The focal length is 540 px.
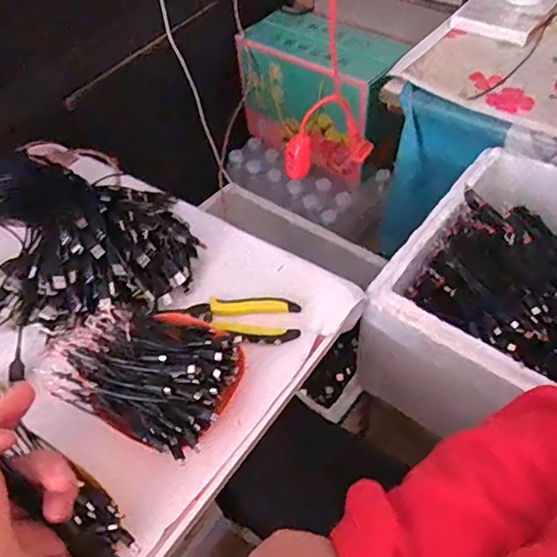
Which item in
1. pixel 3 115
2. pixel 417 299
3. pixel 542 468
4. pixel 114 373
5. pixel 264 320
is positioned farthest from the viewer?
pixel 3 115

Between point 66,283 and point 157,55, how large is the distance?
19.46 inches

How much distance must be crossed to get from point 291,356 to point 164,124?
0.567 metres

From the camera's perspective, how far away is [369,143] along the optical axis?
1.051 metres

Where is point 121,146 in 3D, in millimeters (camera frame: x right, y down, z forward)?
(-265, -223, 911)

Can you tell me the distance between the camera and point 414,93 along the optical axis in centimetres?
80.4

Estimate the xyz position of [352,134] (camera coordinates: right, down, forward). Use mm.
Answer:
(144, -280, 1061)

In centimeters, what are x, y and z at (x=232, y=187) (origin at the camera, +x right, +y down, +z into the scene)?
(-9.9, -19.5, 116.1)

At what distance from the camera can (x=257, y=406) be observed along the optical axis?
0.525 m

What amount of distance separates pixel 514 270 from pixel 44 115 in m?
0.707

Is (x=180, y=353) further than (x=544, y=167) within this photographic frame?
No

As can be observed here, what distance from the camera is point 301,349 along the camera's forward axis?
56.2 centimetres

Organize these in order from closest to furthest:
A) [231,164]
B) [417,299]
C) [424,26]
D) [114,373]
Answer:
[114,373]
[417,299]
[424,26]
[231,164]

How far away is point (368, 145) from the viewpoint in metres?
1.056

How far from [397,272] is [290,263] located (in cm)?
12.9

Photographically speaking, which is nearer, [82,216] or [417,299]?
[82,216]

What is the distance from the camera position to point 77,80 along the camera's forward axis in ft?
2.752

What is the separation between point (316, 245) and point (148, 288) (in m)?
0.515

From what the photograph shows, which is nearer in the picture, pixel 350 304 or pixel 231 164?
pixel 350 304

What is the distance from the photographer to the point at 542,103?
765 mm

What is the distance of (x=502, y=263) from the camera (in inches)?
25.21

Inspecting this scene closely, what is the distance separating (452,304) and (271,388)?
256 mm

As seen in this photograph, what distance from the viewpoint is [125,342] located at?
0.526m
